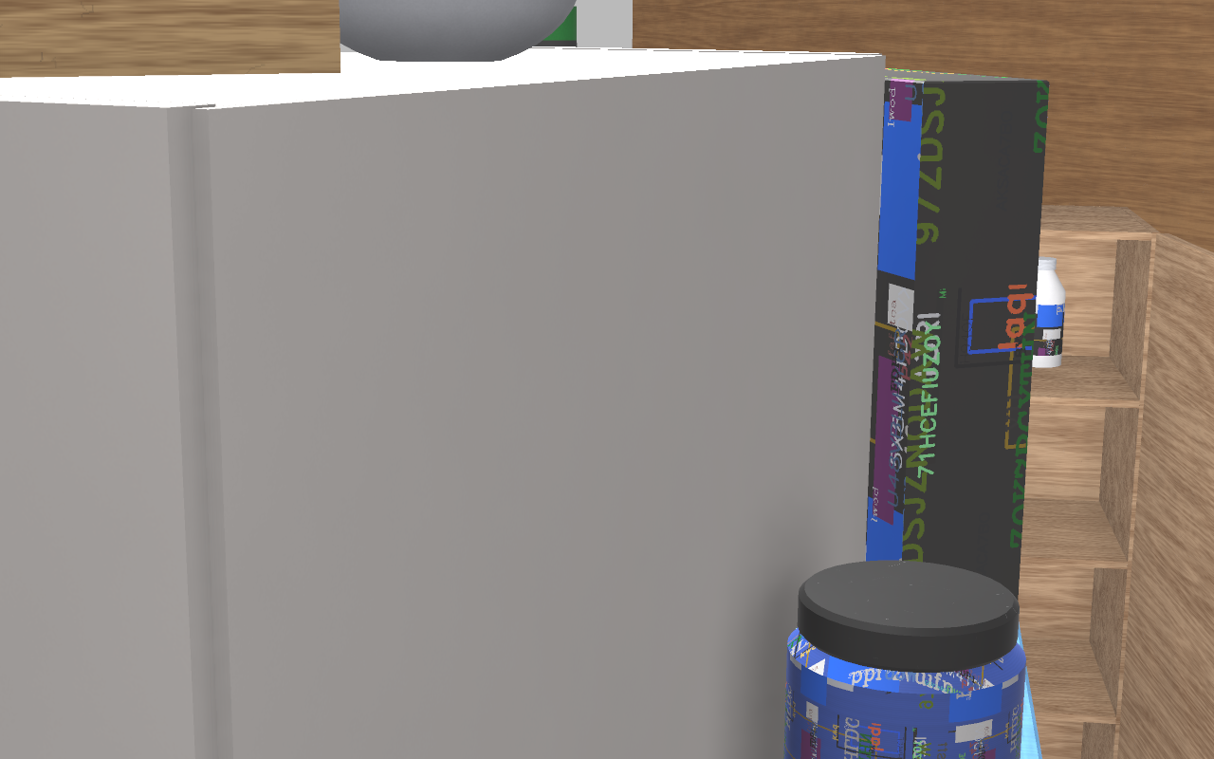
Query: From this vantage point, how far off is the jar seen at (904, 665)? I need it in cm. Number only.
Result: 55.6
Query: Need depth of the bowl seen at (448, 27) from the camera. I need it in cm. Number only.
Result: 52.5
Query: Is pixel (765, 581) nearer the camera than pixel (244, 412), or is it the reverse?
Result: pixel (244, 412)
